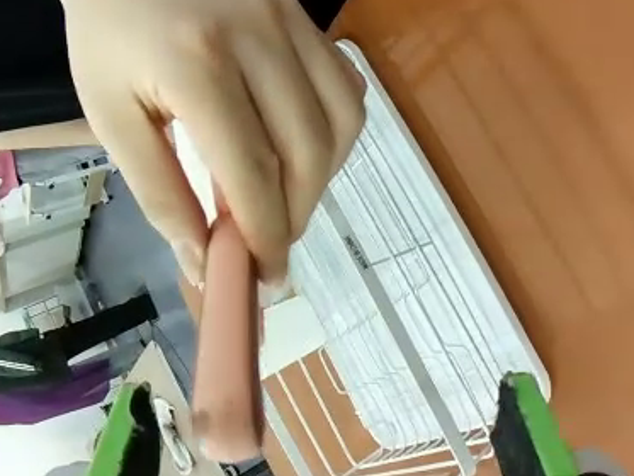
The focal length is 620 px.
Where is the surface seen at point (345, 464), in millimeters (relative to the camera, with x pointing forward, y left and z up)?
(909, -42, -349)

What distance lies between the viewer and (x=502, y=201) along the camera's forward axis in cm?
53.4

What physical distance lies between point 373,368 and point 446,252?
9.04 inches

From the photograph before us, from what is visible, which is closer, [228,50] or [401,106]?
[228,50]

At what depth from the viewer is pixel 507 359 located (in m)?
0.577

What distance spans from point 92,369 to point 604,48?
490.4 cm

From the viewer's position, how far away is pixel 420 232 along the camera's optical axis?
2.075 feet

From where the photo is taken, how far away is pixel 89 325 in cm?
430.4

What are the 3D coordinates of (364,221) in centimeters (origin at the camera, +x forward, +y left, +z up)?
(70.1, -5.4, 1.8)

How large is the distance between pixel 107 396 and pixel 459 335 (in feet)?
16.131

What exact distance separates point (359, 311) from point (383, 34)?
329 millimetres

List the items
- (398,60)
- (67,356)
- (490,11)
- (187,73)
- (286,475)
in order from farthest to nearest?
(67,356), (286,475), (398,60), (490,11), (187,73)

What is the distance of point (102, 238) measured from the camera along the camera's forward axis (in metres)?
5.042

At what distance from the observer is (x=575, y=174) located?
464 millimetres

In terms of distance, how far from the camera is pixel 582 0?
1.346 ft

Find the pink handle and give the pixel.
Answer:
(226,340)

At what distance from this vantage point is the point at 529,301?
0.542 m

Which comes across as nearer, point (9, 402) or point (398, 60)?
point (398, 60)
